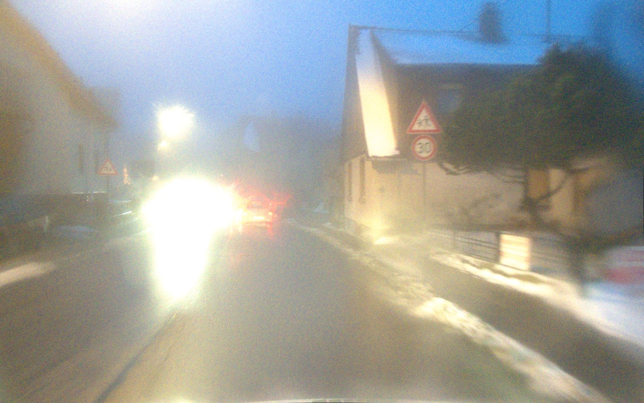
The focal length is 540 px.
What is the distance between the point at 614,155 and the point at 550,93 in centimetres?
159

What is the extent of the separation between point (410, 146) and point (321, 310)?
665 cm

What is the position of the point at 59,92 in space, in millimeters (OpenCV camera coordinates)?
(-10919, -4108, 22085)

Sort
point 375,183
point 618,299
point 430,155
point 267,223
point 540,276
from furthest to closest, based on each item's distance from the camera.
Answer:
point 267,223 > point 375,183 > point 430,155 > point 540,276 > point 618,299

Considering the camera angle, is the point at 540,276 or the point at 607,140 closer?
the point at 540,276

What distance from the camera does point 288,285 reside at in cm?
936

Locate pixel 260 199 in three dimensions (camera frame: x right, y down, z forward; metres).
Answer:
(-3.34, 0.07, 26.93)

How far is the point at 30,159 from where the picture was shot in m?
22.2

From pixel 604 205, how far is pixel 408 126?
18.8ft

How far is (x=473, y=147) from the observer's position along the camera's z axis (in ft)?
37.5

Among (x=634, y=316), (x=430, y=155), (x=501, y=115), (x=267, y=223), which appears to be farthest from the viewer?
(x=267, y=223)

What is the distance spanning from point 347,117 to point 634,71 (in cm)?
1314

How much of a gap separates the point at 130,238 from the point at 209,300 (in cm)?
1205

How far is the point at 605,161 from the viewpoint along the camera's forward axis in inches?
403

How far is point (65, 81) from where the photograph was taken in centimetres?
2248

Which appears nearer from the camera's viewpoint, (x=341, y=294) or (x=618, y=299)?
(x=618, y=299)

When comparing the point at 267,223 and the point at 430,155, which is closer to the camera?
the point at 430,155

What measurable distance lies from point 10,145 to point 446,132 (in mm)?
14040

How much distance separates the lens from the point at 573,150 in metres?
9.98

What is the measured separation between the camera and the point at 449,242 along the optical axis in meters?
13.2

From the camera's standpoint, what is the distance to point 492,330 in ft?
20.1

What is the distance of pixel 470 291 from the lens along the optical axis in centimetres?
812

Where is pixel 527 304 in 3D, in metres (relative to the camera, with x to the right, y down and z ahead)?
(2.67, 1.34, 7.22)
